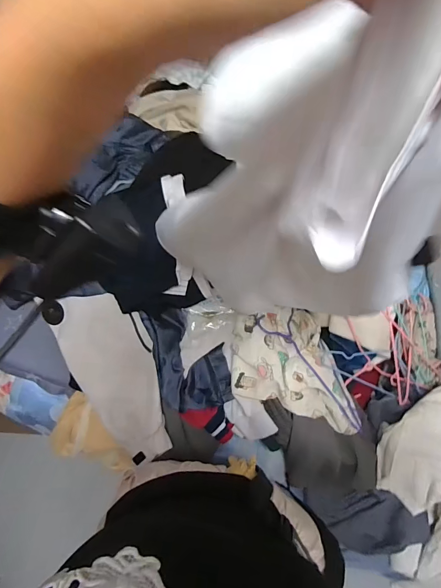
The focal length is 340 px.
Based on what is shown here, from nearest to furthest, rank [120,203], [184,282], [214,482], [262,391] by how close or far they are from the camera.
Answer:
1. [214,482]
2. [262,391]
3. [184,282]
4. [120,203]

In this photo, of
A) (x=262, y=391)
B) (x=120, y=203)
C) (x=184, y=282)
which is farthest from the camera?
(x=120, y=203)

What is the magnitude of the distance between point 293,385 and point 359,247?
513mm

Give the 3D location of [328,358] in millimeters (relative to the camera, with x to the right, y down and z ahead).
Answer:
(244, 147, 754)

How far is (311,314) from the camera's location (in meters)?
0.812

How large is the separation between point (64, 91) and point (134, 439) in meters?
0.790

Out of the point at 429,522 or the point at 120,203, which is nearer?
the point at 429,522

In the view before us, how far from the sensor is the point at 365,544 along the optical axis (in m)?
0.734

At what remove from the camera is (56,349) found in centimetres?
82.4

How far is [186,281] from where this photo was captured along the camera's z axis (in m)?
0.766

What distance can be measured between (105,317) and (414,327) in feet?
2.578

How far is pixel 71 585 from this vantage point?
18.6 cm

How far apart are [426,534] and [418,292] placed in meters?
0.559

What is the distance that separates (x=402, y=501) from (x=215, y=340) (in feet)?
1.701

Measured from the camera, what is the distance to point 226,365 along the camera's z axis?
739mm

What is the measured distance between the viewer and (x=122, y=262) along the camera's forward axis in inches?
35.61

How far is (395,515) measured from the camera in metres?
0.691

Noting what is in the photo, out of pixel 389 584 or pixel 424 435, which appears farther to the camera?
pixel 389 584

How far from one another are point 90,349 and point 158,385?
0.620 ft

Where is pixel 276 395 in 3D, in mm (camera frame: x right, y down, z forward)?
(112, 206, 668)

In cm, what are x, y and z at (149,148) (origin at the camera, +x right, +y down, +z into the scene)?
(-19.0, -38.6, 92.0)

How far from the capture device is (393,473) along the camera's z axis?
67.7 centimetres

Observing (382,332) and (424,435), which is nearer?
(424,435)
